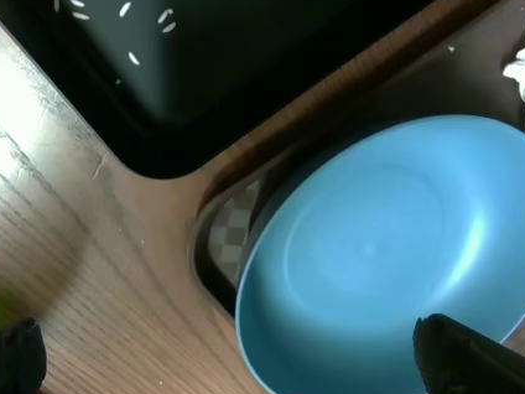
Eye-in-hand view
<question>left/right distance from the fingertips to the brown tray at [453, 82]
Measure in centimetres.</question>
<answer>Right by 13.4 centimetres</answer>
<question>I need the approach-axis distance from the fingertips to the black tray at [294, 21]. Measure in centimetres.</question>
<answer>14.9 centimetres</answer>
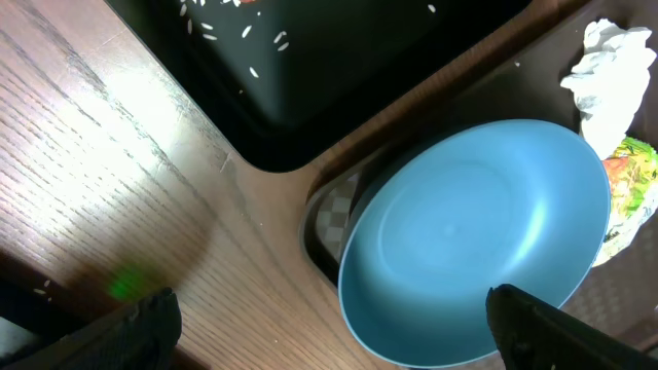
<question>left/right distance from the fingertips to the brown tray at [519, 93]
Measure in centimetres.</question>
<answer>Right by 13.4 centimetres</answer>
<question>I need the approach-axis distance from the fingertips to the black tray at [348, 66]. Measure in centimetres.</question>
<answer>14.4 centimetres</answer>
